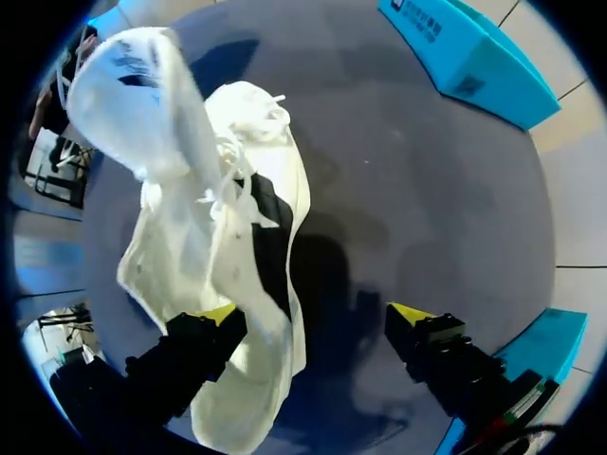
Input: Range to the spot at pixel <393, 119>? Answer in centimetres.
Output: It's roughly 19.4 centimetres from the lens.
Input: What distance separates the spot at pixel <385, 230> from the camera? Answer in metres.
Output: Maybe 0.183 metres.
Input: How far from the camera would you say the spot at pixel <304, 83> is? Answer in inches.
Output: That's 7.7 inches.
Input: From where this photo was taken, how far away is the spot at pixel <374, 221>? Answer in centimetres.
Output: It's about 18.3 centimetres away.
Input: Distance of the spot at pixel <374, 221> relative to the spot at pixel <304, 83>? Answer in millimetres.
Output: 186 millimetres or so.
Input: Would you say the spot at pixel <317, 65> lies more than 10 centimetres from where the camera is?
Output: yep
